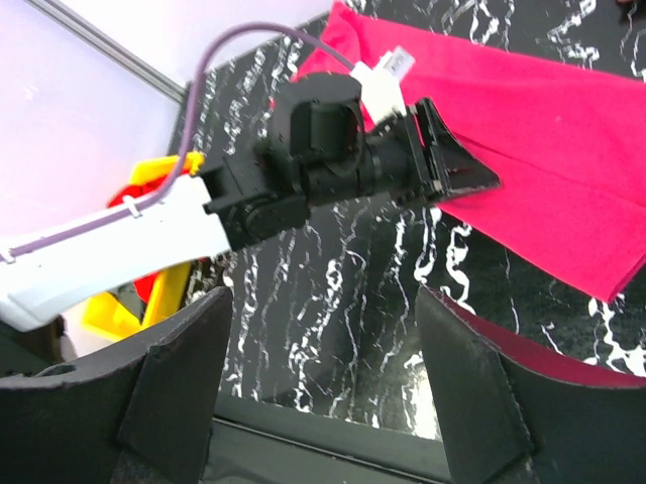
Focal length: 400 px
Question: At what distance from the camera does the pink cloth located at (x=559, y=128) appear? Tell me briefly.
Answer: About 42.4 cm.

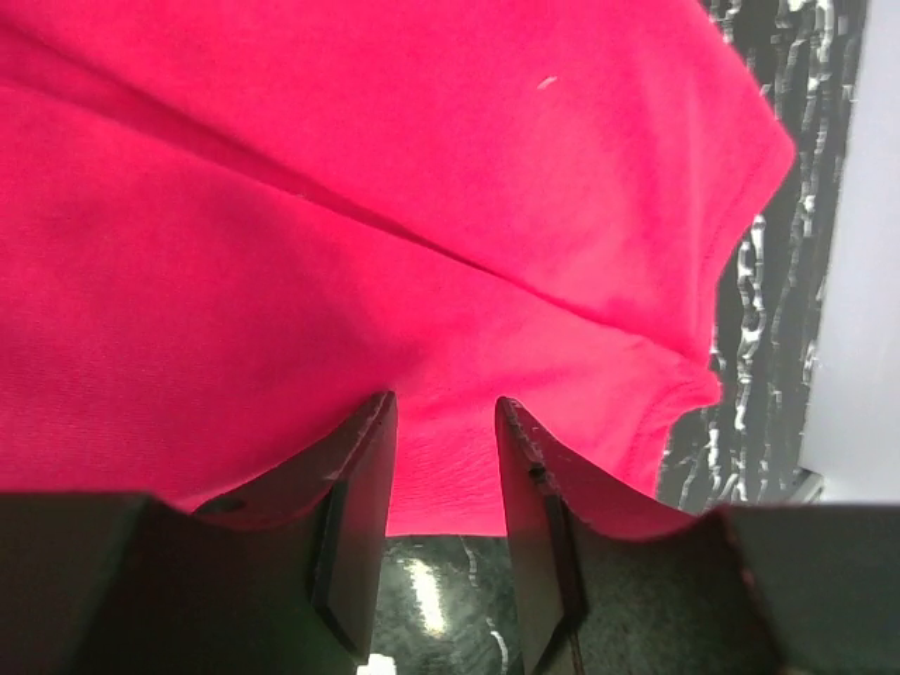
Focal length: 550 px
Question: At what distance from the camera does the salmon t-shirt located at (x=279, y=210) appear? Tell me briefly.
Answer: About 12.6 cm.

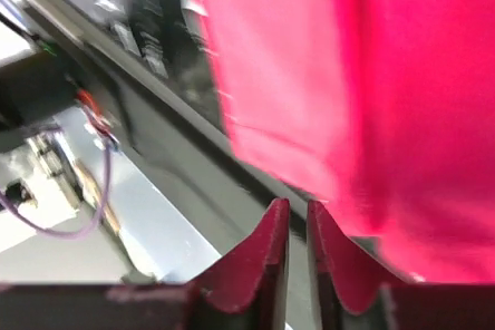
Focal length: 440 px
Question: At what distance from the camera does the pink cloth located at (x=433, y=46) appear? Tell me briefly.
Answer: About 10.9 cm.

